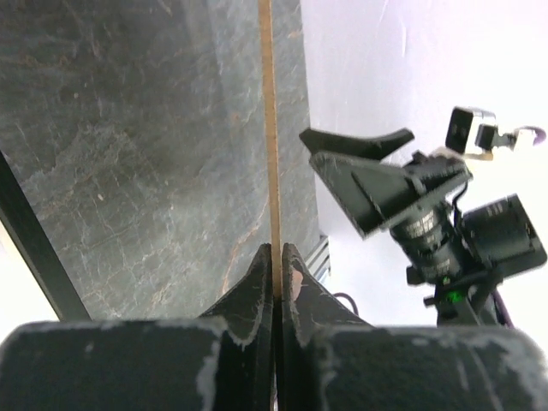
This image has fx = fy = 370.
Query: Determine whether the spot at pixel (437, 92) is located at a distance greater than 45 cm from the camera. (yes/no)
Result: Yes.
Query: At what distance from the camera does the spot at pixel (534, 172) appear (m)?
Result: 0.582
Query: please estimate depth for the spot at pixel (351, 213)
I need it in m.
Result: 0.307
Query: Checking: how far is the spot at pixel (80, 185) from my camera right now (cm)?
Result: 26.8
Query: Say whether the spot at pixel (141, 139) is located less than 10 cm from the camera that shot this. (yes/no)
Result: No.
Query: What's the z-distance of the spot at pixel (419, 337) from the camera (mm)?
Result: 33
